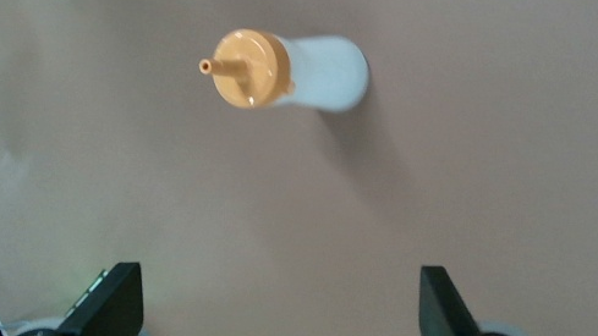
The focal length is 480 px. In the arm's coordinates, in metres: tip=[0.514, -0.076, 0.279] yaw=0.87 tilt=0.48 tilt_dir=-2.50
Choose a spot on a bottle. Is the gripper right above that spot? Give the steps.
Bottle: pixel (289, 70)
Where the gripper would land: (446, 166)
Gap right in the picture ≈ -0.078 m
Gap up in the picture ≈ 0.081 m
Picture right, in the arm's axes = (cos(yaw), sin(yaw)) = (cos(0.87), sin(0.87)) = (0.645, 0.764)
Picture up, in the arm's axes = (-sin(yaw), cos(yaw)) = (-0.764, 0.645)
Move = gap right · picture right + gap up · picture up = -0.078 · (0.645, 0.764) + 0.081 · (-0.764, 0.645) = (-0.112, -0.007) m
New position = tip + move = (0.514, -0.076) + (-0.112, -0.007) = (0.402, -0.083) m
Length of the move = √((-0.112)² + (-0.007)²) = 0.112 m
Lined up (within 0.02 m)? 0.112 ≥ 0.02, so no
